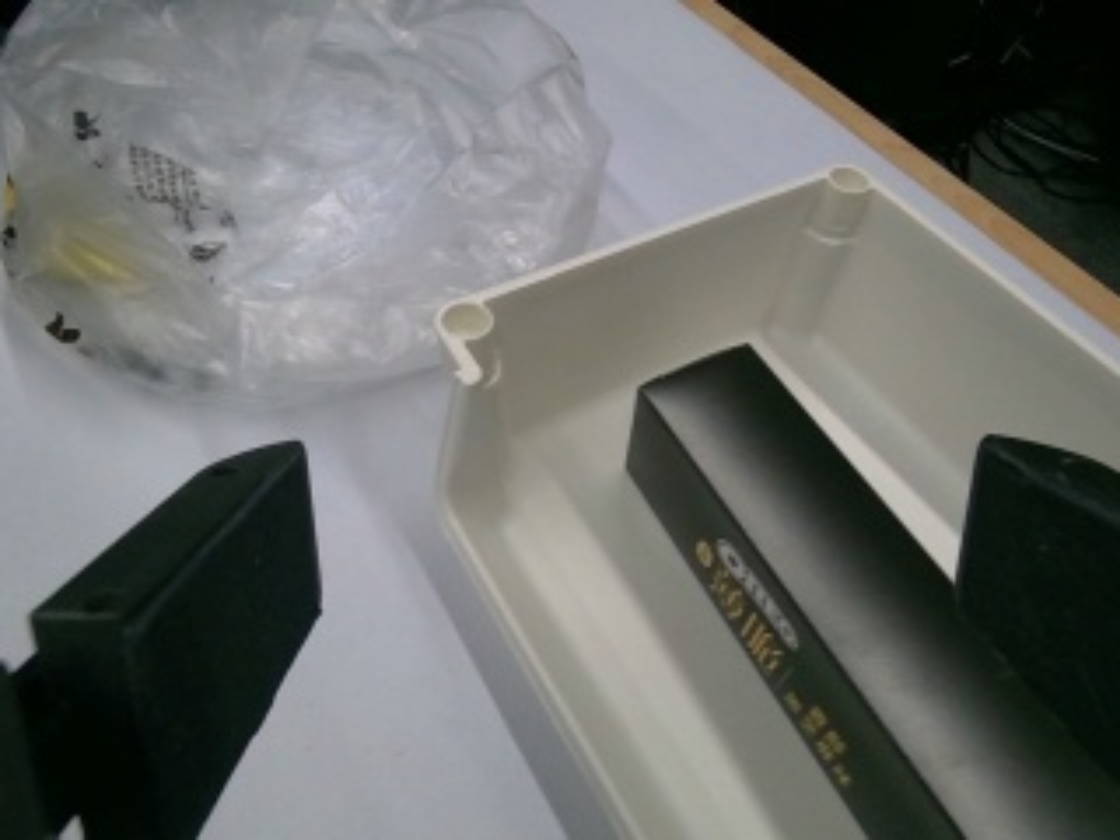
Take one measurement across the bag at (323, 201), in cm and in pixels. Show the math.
True size ~ 25.0 cm
Endpoints: (8, 201), (596, 201)
Size in pixels = 596 - 8 = 588 px
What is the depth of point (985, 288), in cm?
28.1
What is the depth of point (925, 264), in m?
0.299
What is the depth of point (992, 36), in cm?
158.6
